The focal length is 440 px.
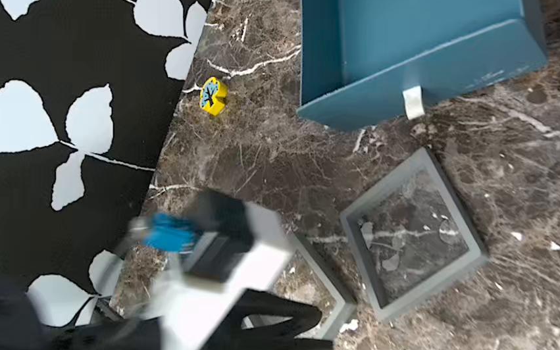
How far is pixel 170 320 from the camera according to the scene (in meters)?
0.239

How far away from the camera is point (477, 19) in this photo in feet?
1.067

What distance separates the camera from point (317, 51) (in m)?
0.396

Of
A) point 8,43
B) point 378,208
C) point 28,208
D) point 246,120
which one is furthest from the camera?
point 28,208

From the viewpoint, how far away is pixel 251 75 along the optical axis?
657 mm

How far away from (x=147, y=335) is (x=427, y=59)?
0.753ft

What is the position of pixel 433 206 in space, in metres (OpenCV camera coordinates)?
(0.142, 0.027, 0.391)

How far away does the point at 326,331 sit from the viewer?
1.376 ft

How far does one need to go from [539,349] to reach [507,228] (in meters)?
0.086

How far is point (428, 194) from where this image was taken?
0.398m

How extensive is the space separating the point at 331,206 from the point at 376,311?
125 millimetres

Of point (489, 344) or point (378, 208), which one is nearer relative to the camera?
point (489, 344)

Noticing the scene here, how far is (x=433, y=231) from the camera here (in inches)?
15.12

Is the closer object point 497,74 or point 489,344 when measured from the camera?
point 497,74

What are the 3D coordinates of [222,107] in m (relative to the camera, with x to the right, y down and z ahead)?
(-0.082, -0.095, 0.688)

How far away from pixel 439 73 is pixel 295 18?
1.163 ft

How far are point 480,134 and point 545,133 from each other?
2.19 inches

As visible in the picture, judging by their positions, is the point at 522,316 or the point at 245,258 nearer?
the point at 245,258

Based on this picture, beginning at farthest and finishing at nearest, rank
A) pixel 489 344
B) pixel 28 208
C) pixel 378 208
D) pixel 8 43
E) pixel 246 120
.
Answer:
pixel 28 208 > pixel 8 43 > pixel 246 120 > pixel 378 208 > pixel 489 344

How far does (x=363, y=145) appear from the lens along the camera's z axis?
0.470m

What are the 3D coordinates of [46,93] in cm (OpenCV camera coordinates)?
(-34.1, -11.4, 71.4)

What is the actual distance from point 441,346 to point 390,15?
27.1 centimetres

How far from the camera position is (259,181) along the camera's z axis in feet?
1.896
